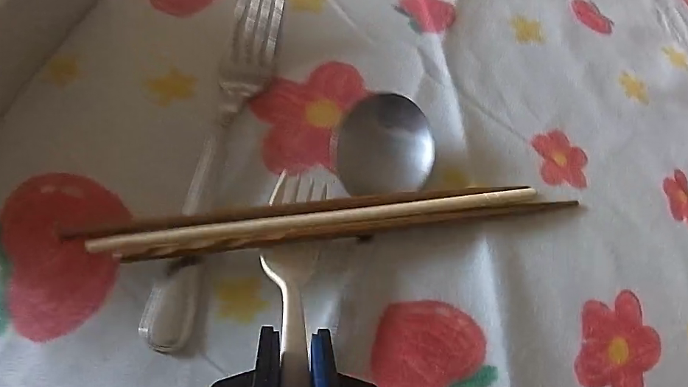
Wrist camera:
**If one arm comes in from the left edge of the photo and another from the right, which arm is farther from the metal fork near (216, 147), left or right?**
right

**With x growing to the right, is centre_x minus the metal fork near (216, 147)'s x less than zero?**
no

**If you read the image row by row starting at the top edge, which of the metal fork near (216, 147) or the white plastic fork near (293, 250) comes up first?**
the metal fork

